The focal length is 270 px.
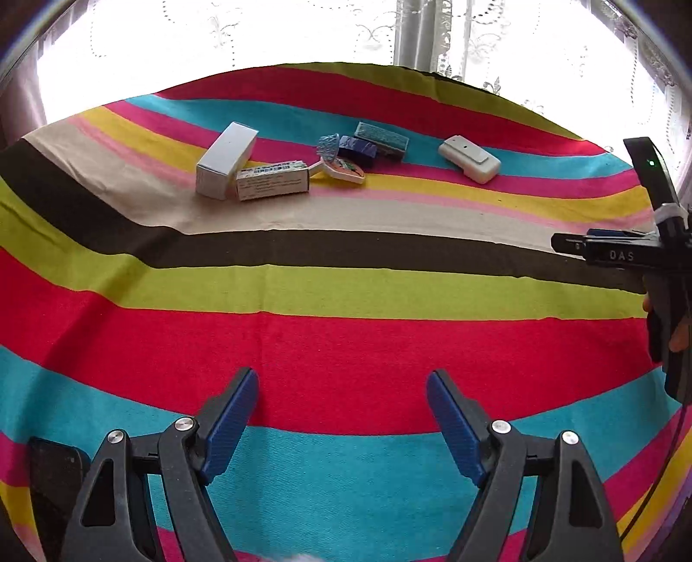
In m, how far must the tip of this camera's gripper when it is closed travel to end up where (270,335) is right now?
0.044

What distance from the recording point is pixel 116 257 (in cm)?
15.9

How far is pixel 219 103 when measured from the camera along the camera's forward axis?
272 millimetres

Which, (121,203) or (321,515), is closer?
(321,515)

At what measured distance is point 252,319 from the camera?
15.2 centimetres

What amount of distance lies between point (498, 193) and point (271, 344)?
33.6 centimetres

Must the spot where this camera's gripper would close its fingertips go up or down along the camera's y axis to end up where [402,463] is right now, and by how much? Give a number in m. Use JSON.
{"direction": "down", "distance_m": 0.039}

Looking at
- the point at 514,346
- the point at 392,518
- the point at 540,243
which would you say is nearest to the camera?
the point at 392,518

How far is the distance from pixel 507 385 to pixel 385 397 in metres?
0.073

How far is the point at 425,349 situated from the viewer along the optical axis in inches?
5.58

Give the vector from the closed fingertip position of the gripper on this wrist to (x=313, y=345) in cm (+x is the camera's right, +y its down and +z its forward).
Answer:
(-1.5, -0.9, 1.2)

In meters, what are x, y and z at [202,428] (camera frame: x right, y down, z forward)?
(-0.045, 0.042, 0.070)

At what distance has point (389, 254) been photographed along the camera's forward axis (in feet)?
0.636

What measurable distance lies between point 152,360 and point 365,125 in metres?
0.343

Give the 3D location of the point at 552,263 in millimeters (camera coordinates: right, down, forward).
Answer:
(210, -36, 202)

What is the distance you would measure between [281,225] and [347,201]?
72mm

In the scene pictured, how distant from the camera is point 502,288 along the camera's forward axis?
175 millimetres

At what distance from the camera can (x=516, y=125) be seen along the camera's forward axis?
1.034 feet

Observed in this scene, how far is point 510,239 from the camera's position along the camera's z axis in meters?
0.220

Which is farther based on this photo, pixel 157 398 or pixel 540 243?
pixel 540 243

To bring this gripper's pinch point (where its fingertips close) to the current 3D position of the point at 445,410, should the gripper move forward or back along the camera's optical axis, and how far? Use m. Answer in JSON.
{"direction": "back", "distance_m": 0.040}

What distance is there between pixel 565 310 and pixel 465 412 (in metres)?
0.167

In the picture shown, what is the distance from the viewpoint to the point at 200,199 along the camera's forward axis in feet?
0.780

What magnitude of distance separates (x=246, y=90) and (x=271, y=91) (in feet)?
0.123

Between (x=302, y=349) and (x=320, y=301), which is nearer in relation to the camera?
(x=302, y=349)

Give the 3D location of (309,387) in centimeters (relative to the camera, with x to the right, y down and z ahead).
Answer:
(-1.5, 4.4, 12.6)

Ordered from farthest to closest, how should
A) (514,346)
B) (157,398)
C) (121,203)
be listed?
(121,203) > (514,346) > (157,398)
